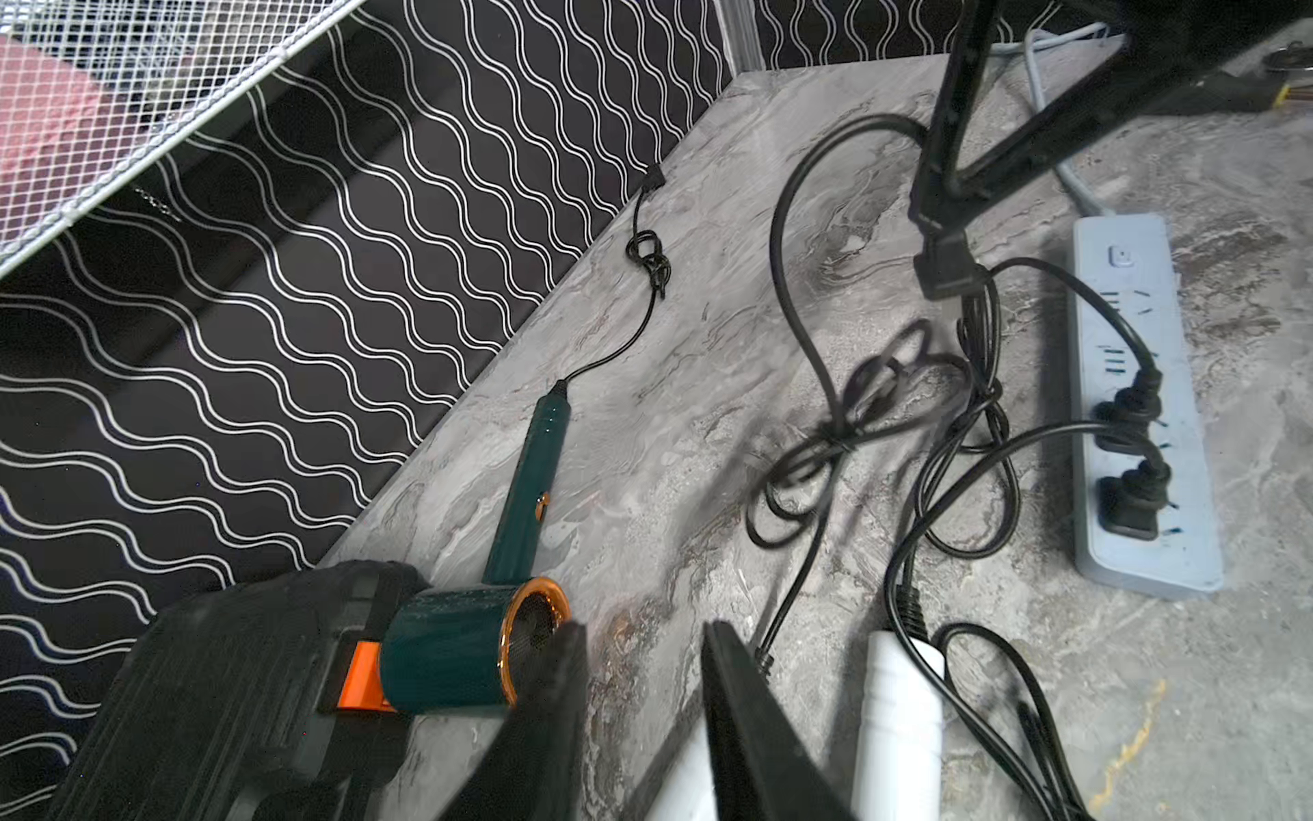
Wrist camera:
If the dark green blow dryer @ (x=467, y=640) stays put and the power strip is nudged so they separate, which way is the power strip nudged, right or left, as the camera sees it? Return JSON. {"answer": "right"}
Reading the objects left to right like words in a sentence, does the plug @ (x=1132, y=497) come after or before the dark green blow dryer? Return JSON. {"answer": "after"}
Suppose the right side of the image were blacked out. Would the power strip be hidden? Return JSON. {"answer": "yes"}
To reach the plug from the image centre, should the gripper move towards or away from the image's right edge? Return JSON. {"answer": "towards"}
